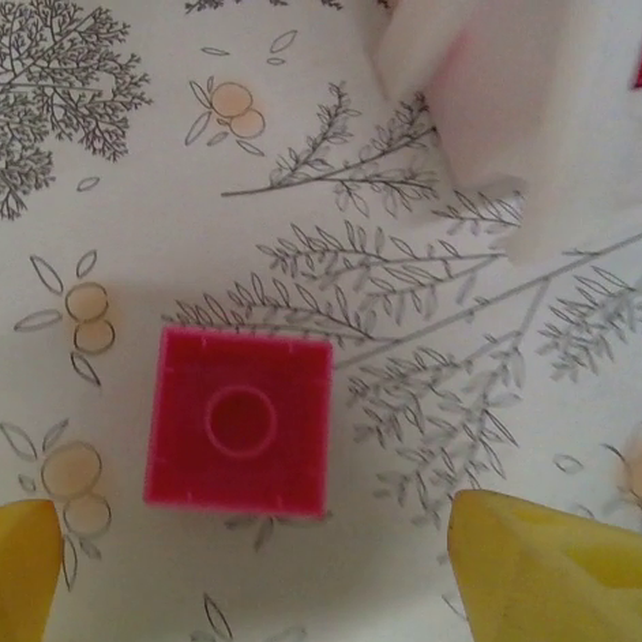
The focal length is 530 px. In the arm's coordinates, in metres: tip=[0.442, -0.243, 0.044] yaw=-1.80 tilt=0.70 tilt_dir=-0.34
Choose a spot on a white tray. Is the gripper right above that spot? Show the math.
White tray: at (513, 123)
Spot straight below the gripper: (253, 520)
Gap right in the picture ≈ 0.050 m
Gap up in the picture ≈ 0.072 m
Picture right, in the arm's axes = (cos(yaw), sin(yaw)) = (cos(-1.80), sin(-1.80)) = (-0.227, -0.974)
Picture up, in the arm's axes = (-sin(yaw), cos(yaw)) = (0.974, -0.227)
Move = gap right · picture right + gap up · picture up = 0.050 · (-0.227, -0.974) + 0.072 · (0.974, -0.227) = (0.059, -0.065) m
New position = tip + move = (0.442, -0.243) + (0.059, -0.065) = (0.501, -0.308) m
Distance to move = √(0.059² + (-0.065)²) = 0.088 m
Lined up (within 0.02 m)? 0.088 ≥ 0.02, so no
